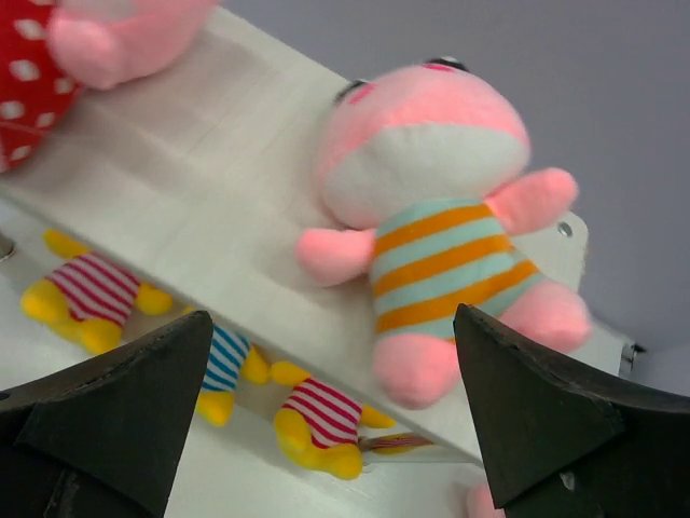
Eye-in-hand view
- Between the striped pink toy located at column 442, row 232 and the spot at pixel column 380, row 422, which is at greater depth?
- The spot at pixel column 380, row 422
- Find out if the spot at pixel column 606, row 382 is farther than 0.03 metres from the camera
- Yes
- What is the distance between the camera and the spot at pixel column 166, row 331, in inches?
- Approx. 5 inches
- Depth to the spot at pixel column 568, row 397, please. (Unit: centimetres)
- Approx. 7 centimetres
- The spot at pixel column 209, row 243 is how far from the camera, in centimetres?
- Approx. 23 centimetres
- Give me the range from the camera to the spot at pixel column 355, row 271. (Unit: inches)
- Approx. 9 inches
